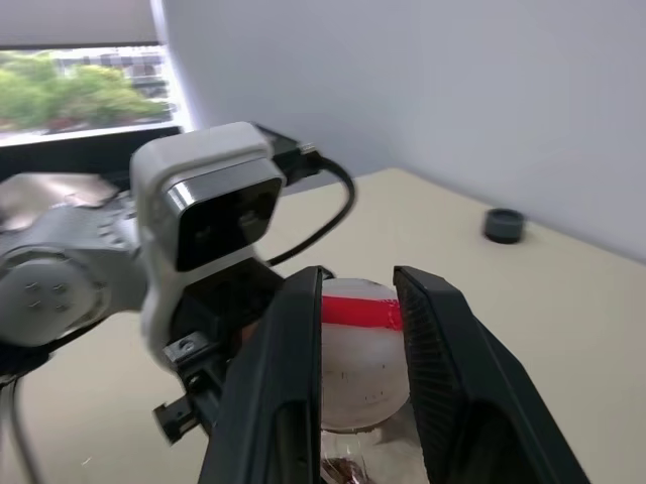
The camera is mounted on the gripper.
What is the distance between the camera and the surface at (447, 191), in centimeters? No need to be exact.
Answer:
Approx. 73 cm.
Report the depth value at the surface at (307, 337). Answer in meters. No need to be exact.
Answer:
Approx. 0.07 m.
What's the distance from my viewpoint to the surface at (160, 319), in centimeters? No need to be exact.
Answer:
Approx. 16 cm.
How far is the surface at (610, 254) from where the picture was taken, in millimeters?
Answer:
Approx. 516 mm.
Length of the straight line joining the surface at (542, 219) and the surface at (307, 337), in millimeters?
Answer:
Approx. 644 mm.
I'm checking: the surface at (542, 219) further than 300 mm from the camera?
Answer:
Yes.
